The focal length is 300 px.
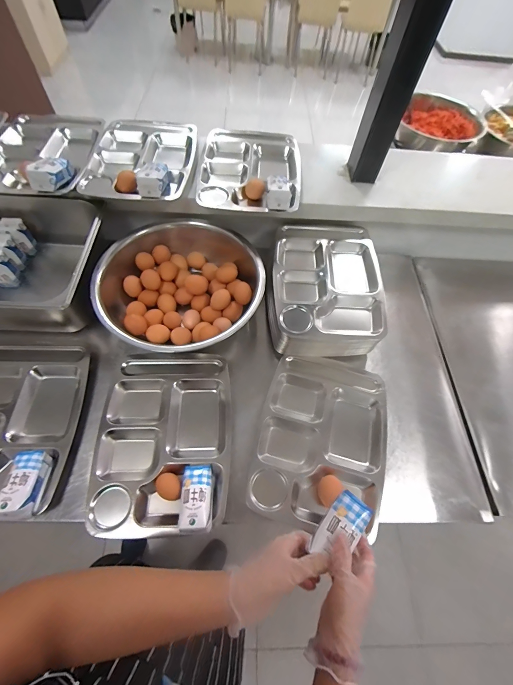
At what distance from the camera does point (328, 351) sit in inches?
27.49

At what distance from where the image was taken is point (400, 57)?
570 millimetres

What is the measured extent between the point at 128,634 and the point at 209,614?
85 mm

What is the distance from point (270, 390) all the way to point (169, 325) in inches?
10.96

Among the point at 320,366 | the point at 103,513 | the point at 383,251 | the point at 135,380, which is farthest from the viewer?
the point at 383,251

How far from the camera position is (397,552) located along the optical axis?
4.134 feet

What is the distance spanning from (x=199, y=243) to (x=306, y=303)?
31.6cm

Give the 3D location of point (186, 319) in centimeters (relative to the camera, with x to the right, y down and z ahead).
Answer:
(-16.4, -5.3, 70.2)

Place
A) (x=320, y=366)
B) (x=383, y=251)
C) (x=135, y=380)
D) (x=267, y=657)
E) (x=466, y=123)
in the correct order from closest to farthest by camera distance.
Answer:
(x=135, y=380), (x=320, y=366), (x=383, y=251), (x=267, y=657), (x=466, y=123)

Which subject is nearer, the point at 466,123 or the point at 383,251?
the point at 383,251

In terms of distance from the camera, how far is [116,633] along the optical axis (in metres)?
0.31

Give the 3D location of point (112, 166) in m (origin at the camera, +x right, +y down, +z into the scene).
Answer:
(-0.368, -0.451, 0.765)

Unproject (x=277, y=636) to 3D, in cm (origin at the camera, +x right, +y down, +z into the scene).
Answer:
(7.3, 101.1, 103.0)

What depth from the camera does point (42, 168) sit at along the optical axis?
616 mm

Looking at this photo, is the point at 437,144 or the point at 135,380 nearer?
the point at 135,380

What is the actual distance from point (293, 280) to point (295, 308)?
3.74 inches

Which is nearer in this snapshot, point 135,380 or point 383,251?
point 135,380

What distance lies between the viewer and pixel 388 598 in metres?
1.21

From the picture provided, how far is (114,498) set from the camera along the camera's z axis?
1.750 feet

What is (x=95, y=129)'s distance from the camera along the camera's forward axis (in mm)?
788

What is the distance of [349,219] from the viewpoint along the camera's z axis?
74.6cm

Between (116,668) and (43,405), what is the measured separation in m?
0.45

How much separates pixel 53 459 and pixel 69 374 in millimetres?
174
